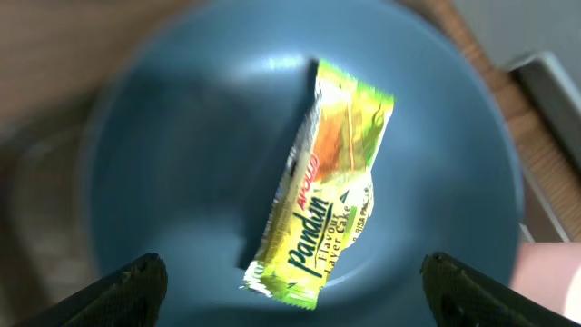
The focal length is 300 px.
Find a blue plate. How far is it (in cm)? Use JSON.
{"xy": [198, 118], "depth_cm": 16.3}
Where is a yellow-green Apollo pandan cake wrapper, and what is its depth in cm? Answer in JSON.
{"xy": [321, 209], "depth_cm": 15.8}
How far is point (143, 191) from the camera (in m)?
0.145
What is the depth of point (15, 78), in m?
0.164
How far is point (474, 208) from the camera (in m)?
0.152
